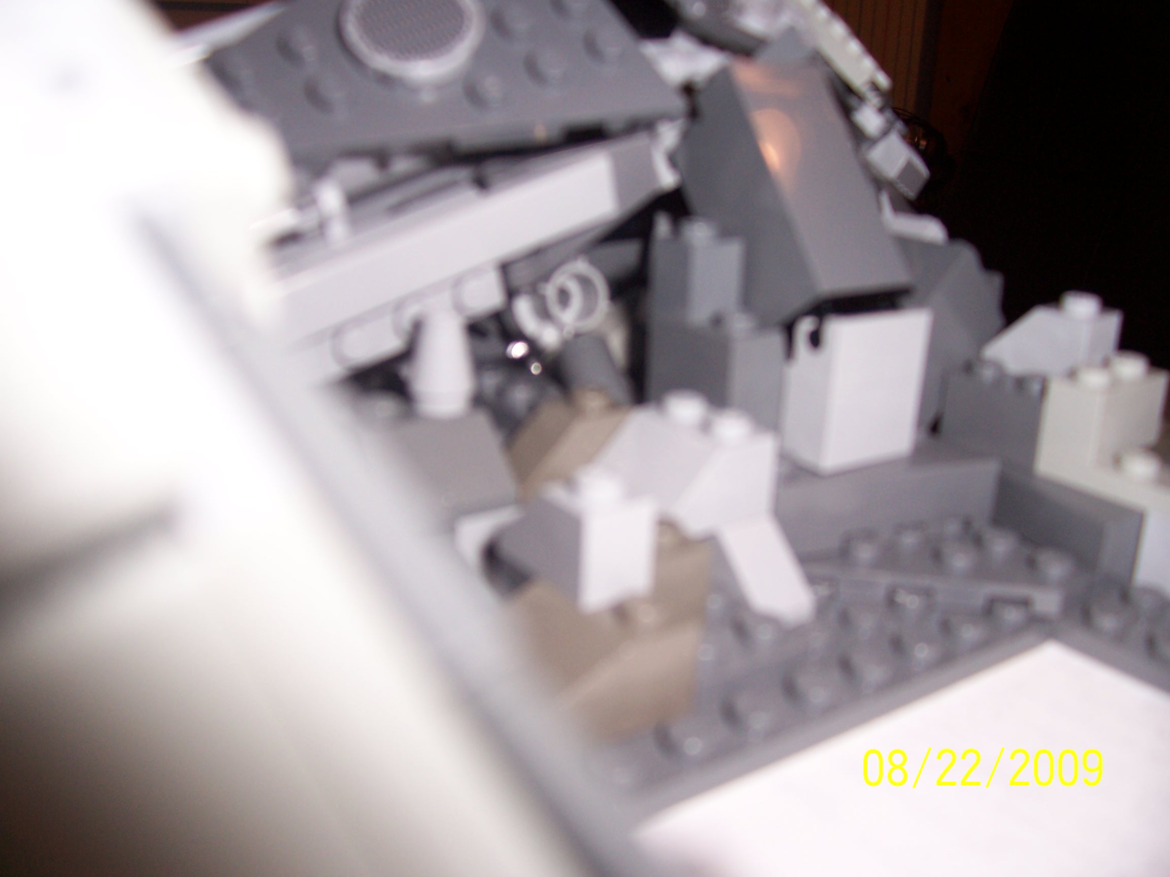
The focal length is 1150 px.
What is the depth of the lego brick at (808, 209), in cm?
14.5
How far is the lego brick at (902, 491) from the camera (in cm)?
14.7
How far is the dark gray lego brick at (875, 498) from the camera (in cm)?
14.7
